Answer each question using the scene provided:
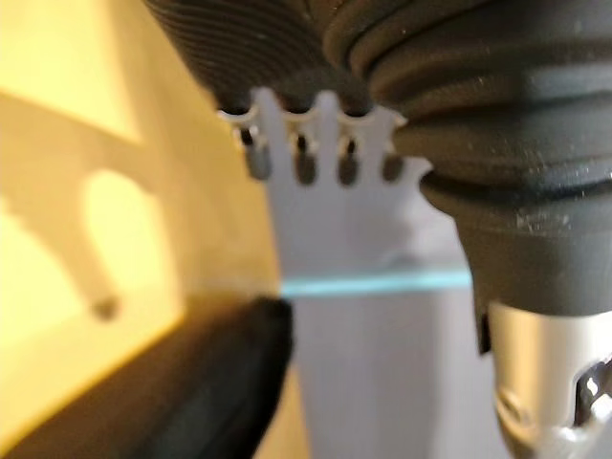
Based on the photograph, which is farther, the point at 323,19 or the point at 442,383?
the point at 442,383

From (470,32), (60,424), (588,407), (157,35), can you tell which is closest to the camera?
(470,32)

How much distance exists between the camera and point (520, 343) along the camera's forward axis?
0.214 feet

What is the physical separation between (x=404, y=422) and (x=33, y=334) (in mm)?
702

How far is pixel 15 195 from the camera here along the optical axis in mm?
120

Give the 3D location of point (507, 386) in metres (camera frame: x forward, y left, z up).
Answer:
(0.071, -0.047, -0.036)

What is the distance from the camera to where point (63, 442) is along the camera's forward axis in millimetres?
137

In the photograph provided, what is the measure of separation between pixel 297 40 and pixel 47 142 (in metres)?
0.132

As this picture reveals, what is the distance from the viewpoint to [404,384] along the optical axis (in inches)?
24.40

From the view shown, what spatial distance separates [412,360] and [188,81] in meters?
0.614

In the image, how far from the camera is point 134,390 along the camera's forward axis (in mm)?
181

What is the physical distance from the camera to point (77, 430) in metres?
0.145

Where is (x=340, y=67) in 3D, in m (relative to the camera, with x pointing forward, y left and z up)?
(0.075, -0.007, 0.044)

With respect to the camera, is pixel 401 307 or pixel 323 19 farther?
pixel 401 307

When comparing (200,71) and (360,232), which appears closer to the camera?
(200,71)

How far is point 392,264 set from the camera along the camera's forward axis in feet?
1.893

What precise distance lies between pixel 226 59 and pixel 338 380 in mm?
668

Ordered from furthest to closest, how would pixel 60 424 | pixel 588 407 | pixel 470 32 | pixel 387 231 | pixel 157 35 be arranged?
pixel 387 231, pixel 157 35, pixel 60 424, pixel 588 407, pixel 470 32

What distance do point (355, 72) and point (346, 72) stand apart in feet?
0.039

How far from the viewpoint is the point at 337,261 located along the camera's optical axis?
1.933 ft

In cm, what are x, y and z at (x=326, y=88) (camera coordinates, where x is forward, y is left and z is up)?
(9.8, -0.4, 5.1)

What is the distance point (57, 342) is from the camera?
0.137m

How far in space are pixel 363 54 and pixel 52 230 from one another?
154mm
